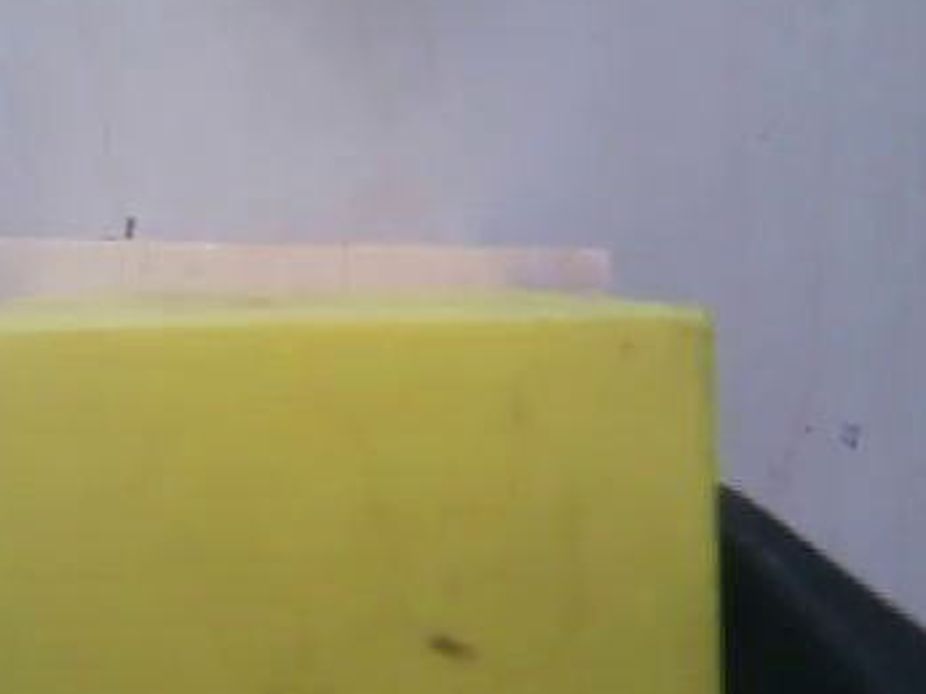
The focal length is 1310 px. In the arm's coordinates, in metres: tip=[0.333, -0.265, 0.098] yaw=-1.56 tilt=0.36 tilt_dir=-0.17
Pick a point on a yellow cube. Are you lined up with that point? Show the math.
Yellow cube: pixel (319, 604)
Where the gripper would land: (305, 575)
Offset right in the picture: about -0.001 m
Offset up in the picture: about 0.003 m
Picture right, in the arm's axes = (cos(yaw), sin(yaw)) = (cos(-1.56), sin(-1.56)) = (0.011, -1.000)
Picture up, in the arm's axes = (-sin(yaw), cos(yaw)) = (1.000, 0.011)
Move = offset right * picture right + offset up * picture up = -0.001 * (0.011, -1.000) + 0.003 * (1.000, 0.011) = (0.003, 0.001) m
Goal = tip + move = (0.333, -0.265) + (0.003, 0.001) = (0.336, -0.264) m
Length of the move = sqrt(0.003^2 + 0.001^2) = 0.003 m
Lined up (within 0.02 m)? 0.003 < 0.02, so yes
